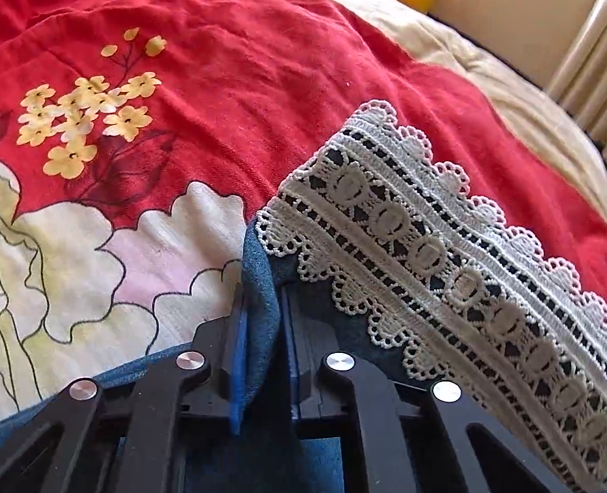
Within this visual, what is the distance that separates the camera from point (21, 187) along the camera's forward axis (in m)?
0.127

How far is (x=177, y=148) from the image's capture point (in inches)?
5.85

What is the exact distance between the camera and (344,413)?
2.61 inches

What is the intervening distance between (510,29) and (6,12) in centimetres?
151.3

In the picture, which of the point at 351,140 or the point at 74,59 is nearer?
the point at 351,140

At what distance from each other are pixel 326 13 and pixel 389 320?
0.225 metres

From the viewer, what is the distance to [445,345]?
105mm

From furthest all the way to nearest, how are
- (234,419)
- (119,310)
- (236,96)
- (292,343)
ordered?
(236,96) > (119,310) > (292,343) > (234,419)

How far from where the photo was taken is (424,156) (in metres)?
0.120

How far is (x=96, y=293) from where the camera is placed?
0.367ft

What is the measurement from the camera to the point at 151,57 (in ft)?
0.603

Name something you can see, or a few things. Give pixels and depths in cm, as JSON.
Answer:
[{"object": "pants", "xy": [263, 483], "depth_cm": 8.4}, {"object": "red floral blanket", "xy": [208, 68], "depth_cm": 17.7}]

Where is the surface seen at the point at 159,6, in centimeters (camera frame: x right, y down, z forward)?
(-10.3, -17.7, 19.4)

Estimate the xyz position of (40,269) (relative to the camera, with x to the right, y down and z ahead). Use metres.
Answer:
(-0.107, 0.012, 0.112)

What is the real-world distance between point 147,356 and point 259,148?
0.101m

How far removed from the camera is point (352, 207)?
0.380ft

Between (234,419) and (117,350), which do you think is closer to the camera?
(234,419)
